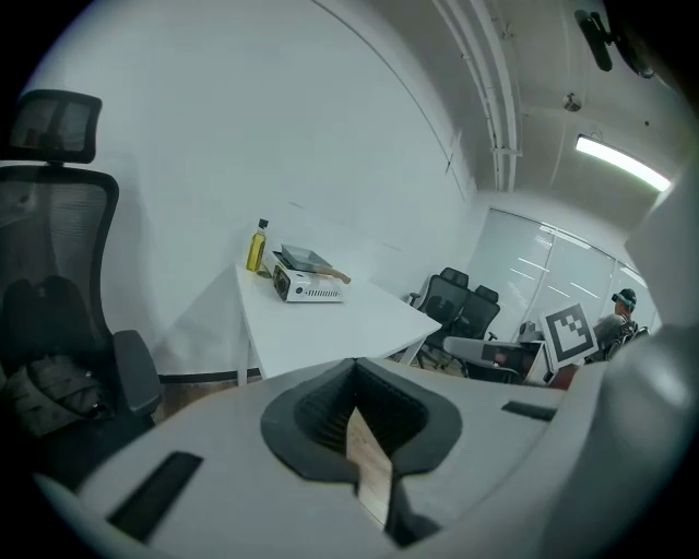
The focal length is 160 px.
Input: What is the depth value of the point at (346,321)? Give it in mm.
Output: 520 millimetres
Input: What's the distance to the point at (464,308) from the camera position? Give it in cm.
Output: 205.8 centimetres
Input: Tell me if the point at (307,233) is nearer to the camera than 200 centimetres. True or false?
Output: true
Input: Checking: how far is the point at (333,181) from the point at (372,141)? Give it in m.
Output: 0.372 metres
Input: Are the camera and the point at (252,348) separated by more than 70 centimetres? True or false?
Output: false
